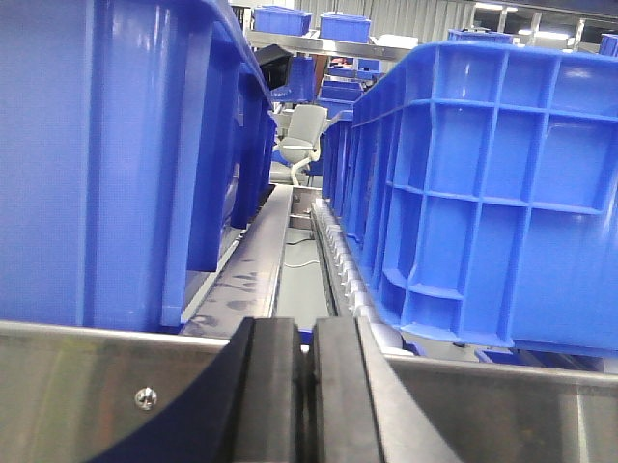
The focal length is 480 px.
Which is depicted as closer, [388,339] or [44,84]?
[44,84]

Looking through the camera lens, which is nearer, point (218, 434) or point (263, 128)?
point (218, 434)

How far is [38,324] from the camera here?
0.198 m

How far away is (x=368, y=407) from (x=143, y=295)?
0.164 m

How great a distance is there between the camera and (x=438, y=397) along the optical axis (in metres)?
0.199

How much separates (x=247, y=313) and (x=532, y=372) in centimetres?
15.2

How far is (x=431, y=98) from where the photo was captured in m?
0.243

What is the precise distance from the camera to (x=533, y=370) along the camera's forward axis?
19.8 centimetres

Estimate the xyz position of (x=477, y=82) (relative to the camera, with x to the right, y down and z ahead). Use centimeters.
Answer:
(9.4, -6.5, 24.0)

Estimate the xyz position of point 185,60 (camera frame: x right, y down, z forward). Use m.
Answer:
(-0.051, -0.071, 0.221)

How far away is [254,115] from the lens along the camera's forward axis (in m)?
0.588

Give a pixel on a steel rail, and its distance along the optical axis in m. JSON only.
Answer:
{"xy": [98, 387], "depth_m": 0.195}

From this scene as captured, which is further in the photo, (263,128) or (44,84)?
(263,128)

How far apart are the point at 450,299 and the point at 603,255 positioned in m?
0.075

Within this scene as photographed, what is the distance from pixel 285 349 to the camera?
0.298ft

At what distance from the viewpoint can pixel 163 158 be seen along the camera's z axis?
214mm

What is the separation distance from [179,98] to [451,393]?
0.180m

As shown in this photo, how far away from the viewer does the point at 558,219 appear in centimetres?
24.4
